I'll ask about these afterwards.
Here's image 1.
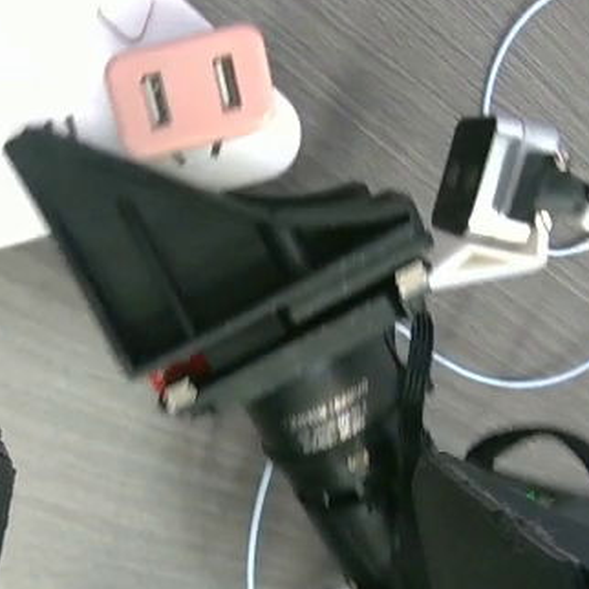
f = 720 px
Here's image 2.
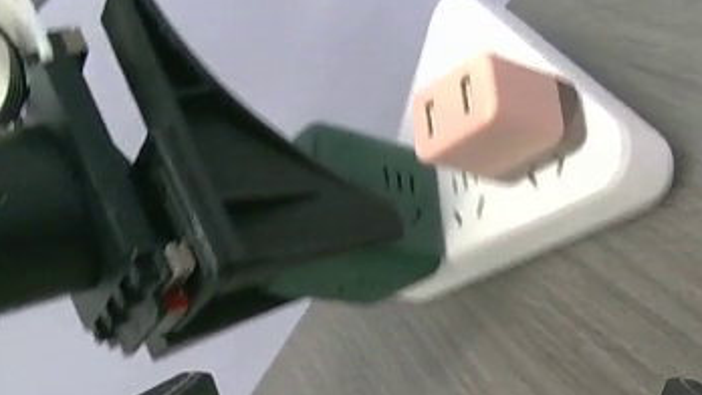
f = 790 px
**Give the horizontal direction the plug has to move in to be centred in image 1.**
right

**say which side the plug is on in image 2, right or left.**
right

